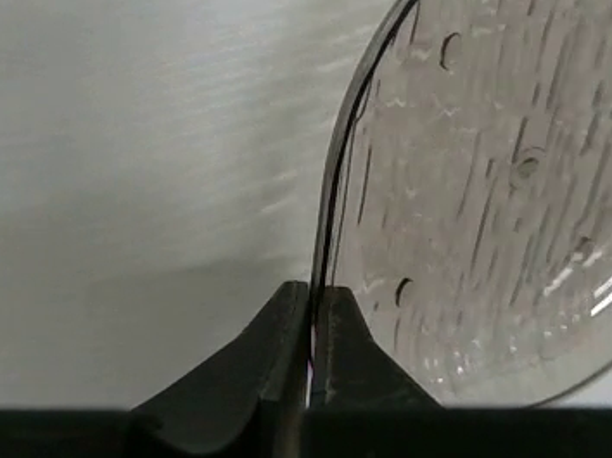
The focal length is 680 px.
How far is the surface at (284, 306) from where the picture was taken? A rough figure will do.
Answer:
5 in.
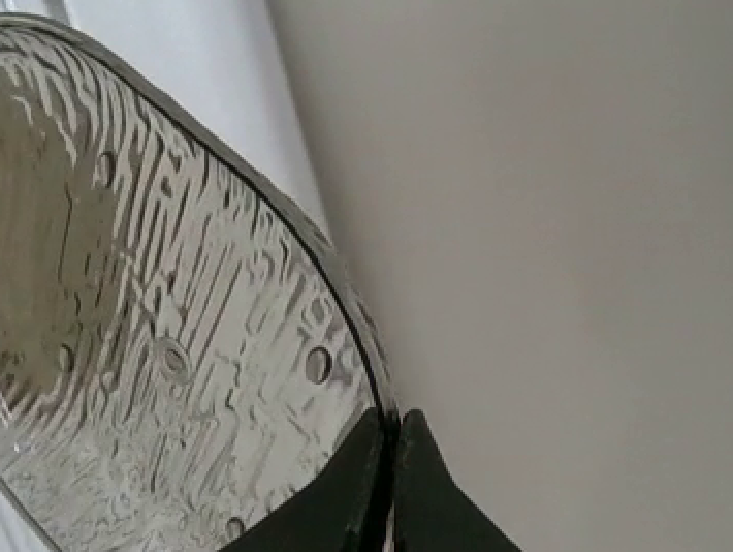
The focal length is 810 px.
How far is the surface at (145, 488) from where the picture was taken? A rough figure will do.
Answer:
7 in.
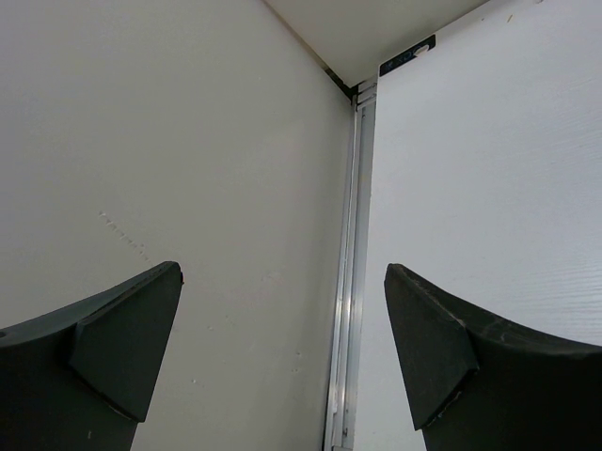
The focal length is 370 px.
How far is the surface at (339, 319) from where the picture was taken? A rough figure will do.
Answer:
23 in.
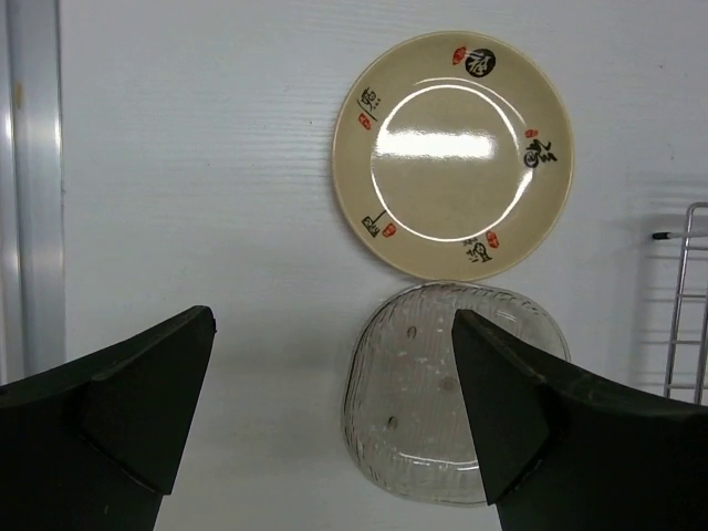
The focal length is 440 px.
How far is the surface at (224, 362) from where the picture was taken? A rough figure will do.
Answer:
11 in.
